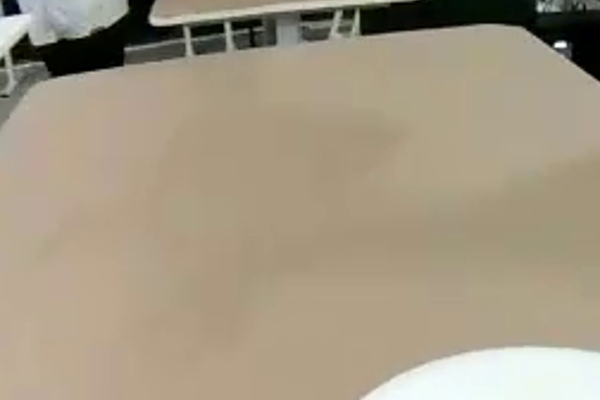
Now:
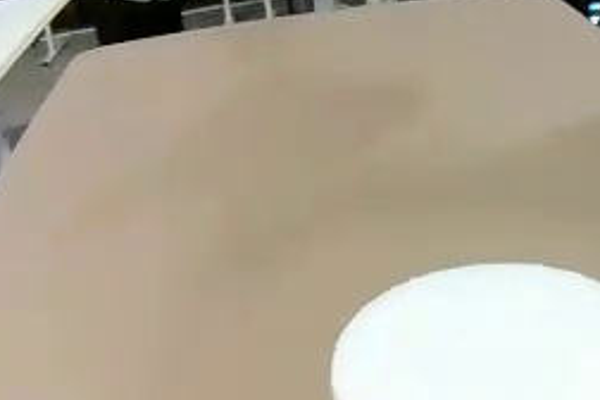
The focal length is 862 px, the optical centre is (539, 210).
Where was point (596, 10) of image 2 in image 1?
[561, 48]
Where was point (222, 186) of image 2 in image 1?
[182, 227]
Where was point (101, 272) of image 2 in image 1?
[52, 318]
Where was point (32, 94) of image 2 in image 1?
out of view
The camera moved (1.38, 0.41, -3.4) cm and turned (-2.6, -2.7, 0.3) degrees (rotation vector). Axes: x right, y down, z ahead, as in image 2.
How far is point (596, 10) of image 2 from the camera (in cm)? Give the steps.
Same point in image 1: (561, 48)
Lens distortion: small
With the camera's turn undone = (561, 48) rotated by (2.6, 2.7, -0.3) degrees = (601, 6)
Disparity in x = 601 - 596 = 5 px, too small to triangulate
Depth by eye ≈ 291.1 cm
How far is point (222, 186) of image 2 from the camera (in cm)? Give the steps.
Same point in image 1: (182, 227)
Lens distortion: too large to triangulate
Depth by eye ≈ 59.2 cm
